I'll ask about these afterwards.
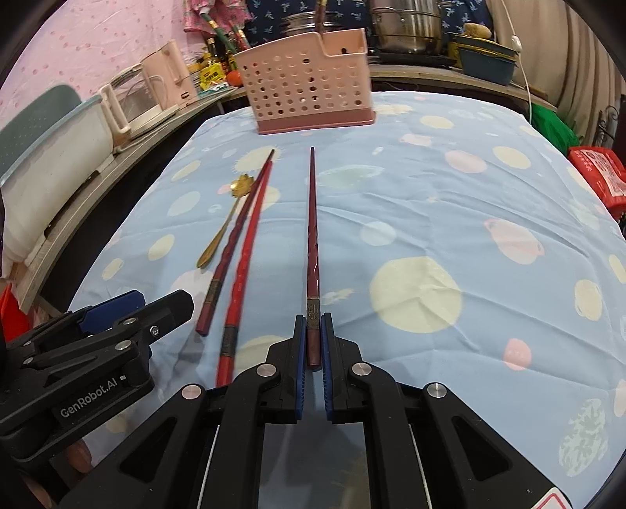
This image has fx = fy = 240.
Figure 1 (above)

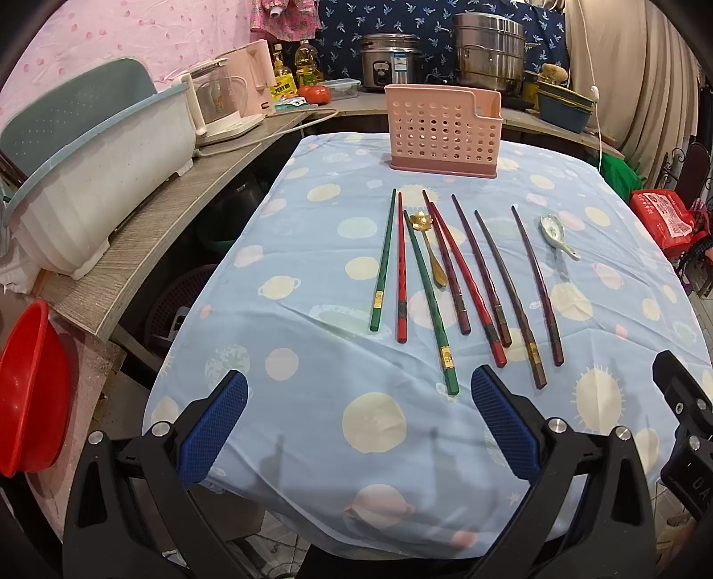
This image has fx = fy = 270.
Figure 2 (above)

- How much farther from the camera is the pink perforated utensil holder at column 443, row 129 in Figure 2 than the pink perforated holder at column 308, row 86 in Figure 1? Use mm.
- 95 mm
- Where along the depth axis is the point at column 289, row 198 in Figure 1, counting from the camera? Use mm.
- 210 mm
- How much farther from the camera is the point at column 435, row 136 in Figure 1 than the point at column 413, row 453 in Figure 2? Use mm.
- 81 mm
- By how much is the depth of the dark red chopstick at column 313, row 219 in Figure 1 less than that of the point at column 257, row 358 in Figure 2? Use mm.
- 46 mm
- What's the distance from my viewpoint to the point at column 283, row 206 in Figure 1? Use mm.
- 205 mm
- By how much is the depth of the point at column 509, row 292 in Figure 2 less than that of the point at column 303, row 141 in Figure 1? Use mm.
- 48 mm
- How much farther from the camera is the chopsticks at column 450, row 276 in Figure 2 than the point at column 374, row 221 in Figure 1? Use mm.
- 89 mm
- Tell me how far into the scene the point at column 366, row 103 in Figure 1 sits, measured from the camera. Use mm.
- 276 mm
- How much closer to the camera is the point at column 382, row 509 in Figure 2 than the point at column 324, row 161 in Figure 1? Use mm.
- 104 mm
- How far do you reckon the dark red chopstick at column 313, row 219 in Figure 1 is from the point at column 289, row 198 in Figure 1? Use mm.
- 43 mm
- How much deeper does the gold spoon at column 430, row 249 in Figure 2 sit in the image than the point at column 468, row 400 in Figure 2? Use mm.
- 114 mm
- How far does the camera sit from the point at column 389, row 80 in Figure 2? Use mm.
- 811 mm
